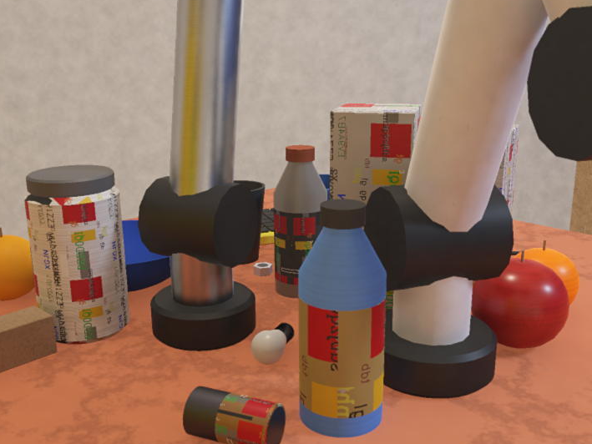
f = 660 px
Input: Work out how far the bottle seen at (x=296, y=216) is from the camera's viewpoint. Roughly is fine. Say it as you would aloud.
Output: Sixty-seven centimetres
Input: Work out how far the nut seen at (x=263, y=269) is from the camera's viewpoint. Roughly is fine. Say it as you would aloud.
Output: Seventy-five centimetres
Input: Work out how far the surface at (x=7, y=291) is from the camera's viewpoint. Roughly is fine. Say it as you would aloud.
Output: Sixty-six centimetres
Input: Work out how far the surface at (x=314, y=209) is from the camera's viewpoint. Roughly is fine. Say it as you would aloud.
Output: Sixty-seven centimetres
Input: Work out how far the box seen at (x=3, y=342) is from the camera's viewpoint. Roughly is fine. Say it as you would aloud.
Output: Fifty-three centimetres
